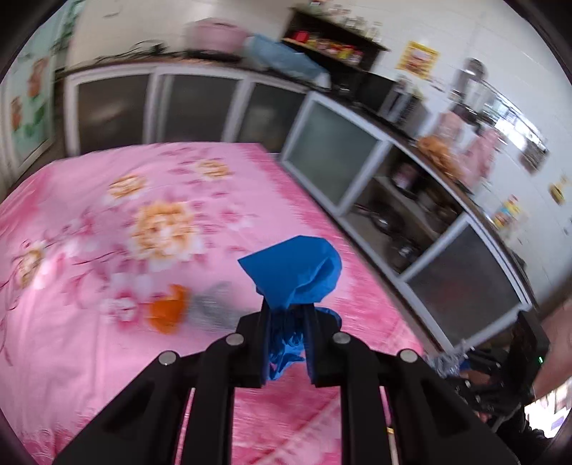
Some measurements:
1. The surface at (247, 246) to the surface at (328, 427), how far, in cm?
They're about 30.4 centimeters apart.
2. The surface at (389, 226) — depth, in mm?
Roughly 1356 millimeters from the viewpoint.
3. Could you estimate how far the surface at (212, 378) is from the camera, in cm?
The depth is 5.1 centimeters.
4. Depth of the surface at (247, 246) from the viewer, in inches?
I'd say 14.4 inches.
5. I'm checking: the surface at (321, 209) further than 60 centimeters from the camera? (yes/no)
Yes.
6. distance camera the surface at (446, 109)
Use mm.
Close to 991 millimeters.
